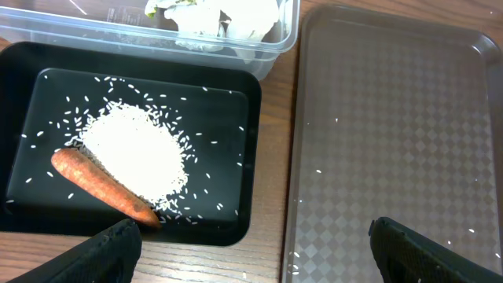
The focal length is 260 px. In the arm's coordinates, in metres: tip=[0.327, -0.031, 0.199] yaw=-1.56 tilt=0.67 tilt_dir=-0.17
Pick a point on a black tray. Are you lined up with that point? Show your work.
Black tray: at (48, 73)
Spot straight below the gripper: (227, 206)
Offset right in the picture ≈ -0.213 m
Offset up in the picture ≈ 0.151 m
Picture right, in the arm's axes = (cos(yaw), sin(yaw)) = (cos(-1.56), sin(-1.56)) = (0.011, -1.000)
Picture up, in the arm's axes = (-sin(yaw), cos(yaw)) = (1.000, 0.011)
Move = offset right · picture right + offset up · picture up = -0.213 · (0.011, -1.000) + 0.151 · (1.000, 0.011) = (0.149, 0.215) m
New position = tip + move = (0.327, -0.031) + (0.149, 0.215) = (0.476, 0.184) m
Distance to move = √(0.149² + 0.215²) = 0.262 m
Lined up (within 0.02 m)? 0.262 ≥ 0.02, so no
